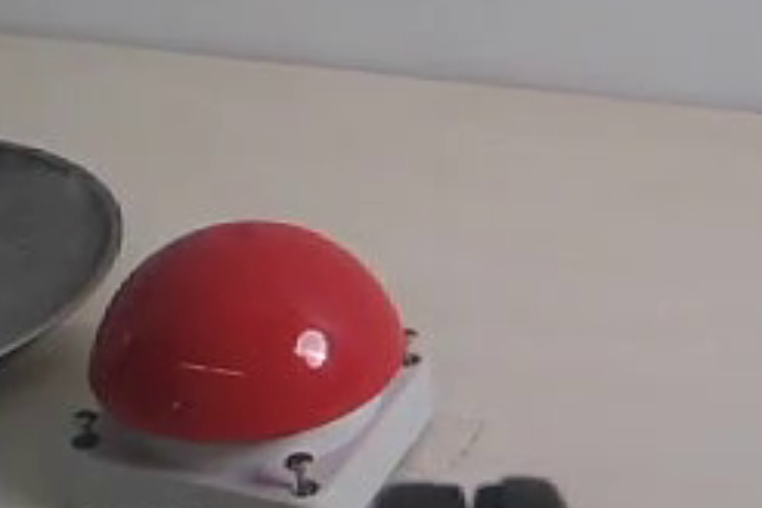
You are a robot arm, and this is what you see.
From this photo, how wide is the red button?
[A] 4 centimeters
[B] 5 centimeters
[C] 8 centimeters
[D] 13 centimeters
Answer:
C
